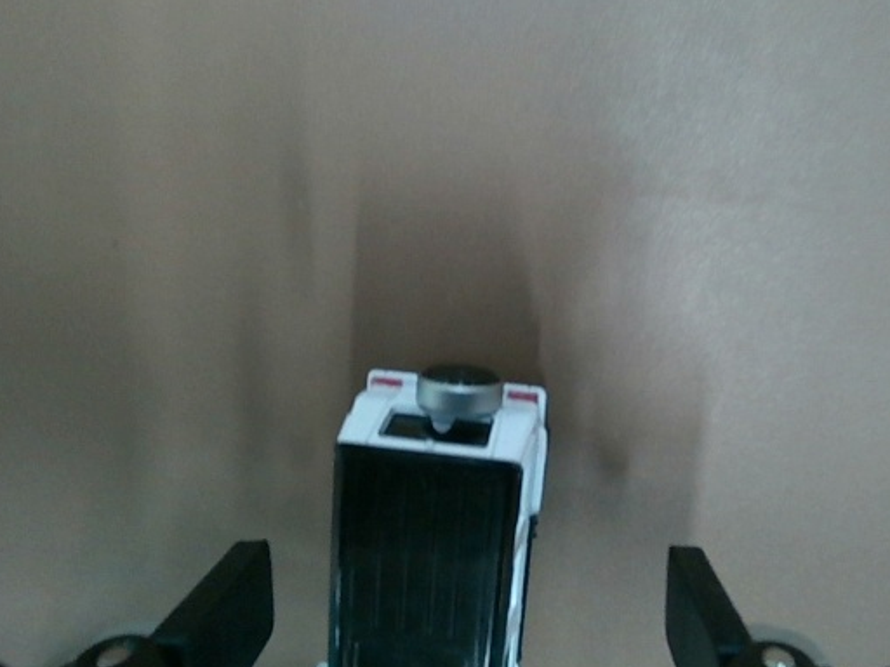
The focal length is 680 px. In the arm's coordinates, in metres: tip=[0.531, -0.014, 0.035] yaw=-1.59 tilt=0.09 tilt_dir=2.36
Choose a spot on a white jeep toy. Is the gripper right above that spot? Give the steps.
White jeep toy: at (435, 568)
Going straight down, the gripper lands at: (476, 563)
Gap right in the picture ≈ -0.008 m
Gap up in the picture ≈ 0.004 m
Picture right, in the arm's axes = (cos(yaw), sin(yaw)) = (cos(-1.59), sin(-1.59)) = (-0.019, -1.000)
Picture up, in the arm's axes = (-sin(yaw), cos(yaw)) = (1.000, -0.019)
Move = gap right × picture right + gap up × picture up = -0.008 × (-0.019, -1.000) + 0.004 × (1.000, -0.019) = (0.004, 0.008) m
New position = tip + move = (0.531, -0.014) + (0.004, 0.008) = (0.535, -0.006) m
Distance to move = √(0.004² + 0.008²) = 0.009 m
Lined up (within 0.02 m)? 0.009 < 0.02, so yes
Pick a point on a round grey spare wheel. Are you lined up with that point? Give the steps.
Round grey spare wheel: at (461, 391)
Going straight down, the gripper lands at: (476, 563)
Gap right in the picture ≈ -0.003 m
Gap up in the picture ≈ 0.042 m
Picture right, in the arm's axes = (cos(yaw), sin(yaw)) = (cos(-1.59), sin(-1.59)) = (-0.019, -1.000)
Picture up, in the arm's axes = (-sin(yaw), cos(yaw)) = (1.000, -0.019)
Move = gap right × picture right + gap up × picture up = -0.003 × (-0.019, -1.000) + 0.042 × (1.000, -0.019) = (0.042, 0.002) m
New position = tip + move = (0.531, -0.014) + (0.042, 0.002) = (0.573, -0.012) m
Distance to move = √(0.042² + 0.002²) = 0.042 m
Lined up (within 0.02 m)? 0.042 ≥ 0.02, so no
